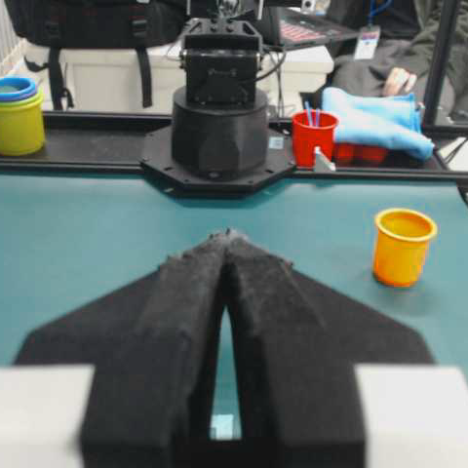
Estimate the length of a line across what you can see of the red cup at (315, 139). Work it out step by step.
Real span ≈ 5.4 cm
Edges: (292, 139), (333, 139)
Apparent span = 333 - 292 = 41 px
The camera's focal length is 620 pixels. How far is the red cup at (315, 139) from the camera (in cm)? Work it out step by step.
Depth = focal length × real span / apparent span = 620 × 5.4 / 41 = 81.7 cm
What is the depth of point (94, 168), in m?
0.819
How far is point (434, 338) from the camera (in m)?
0.562
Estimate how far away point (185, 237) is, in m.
0.698
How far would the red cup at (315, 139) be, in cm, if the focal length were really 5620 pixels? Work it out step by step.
Depth = focal length × real span / apparent span = 5620 × 5.4 / 41 = 740.2 cm
